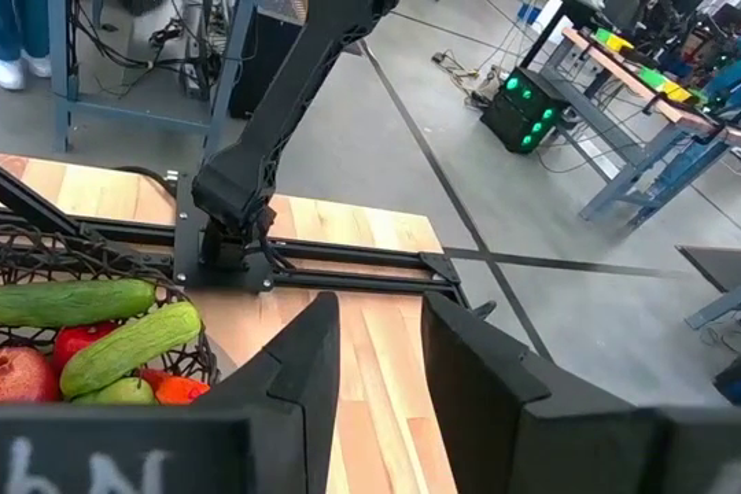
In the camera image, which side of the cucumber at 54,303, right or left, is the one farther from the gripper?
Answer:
left
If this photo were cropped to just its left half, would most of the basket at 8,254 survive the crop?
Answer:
yes
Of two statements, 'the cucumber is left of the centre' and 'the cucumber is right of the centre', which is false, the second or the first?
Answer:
the second
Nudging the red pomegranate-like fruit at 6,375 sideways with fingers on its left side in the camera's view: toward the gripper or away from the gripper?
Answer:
toward the gripper
